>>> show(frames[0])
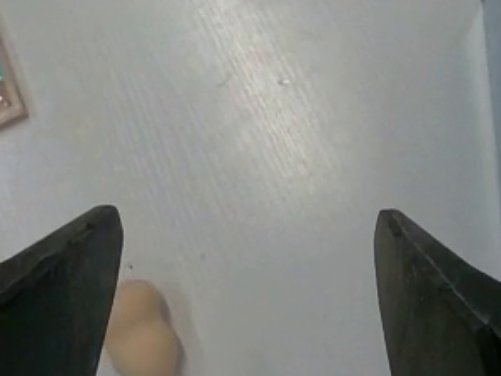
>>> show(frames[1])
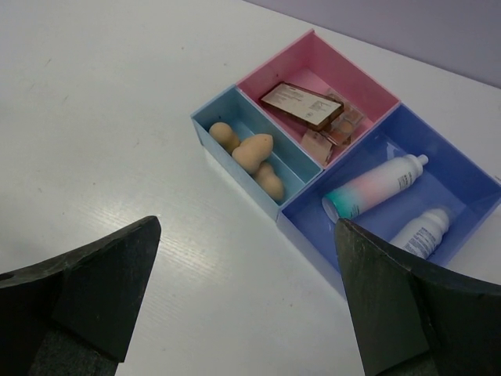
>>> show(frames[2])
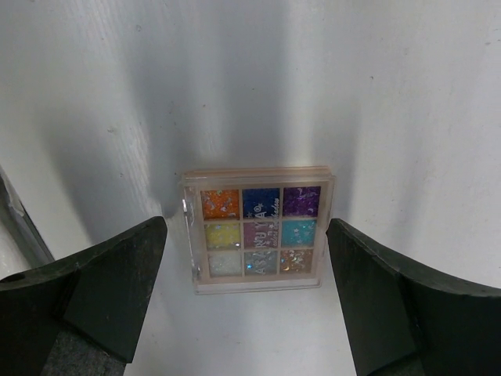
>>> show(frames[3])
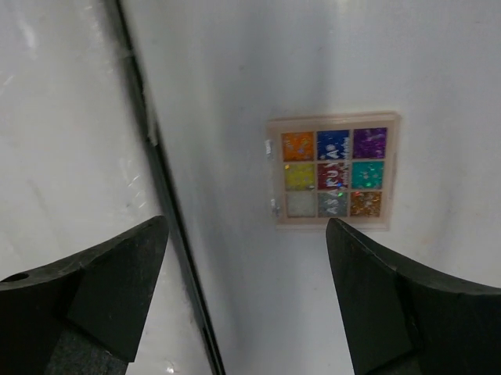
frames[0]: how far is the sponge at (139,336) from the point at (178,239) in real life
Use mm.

59

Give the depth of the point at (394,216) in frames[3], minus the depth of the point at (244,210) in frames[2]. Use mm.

38

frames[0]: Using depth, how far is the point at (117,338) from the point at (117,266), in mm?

196

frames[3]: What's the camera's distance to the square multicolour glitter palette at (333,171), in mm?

179

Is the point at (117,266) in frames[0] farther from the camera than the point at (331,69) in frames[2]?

yes

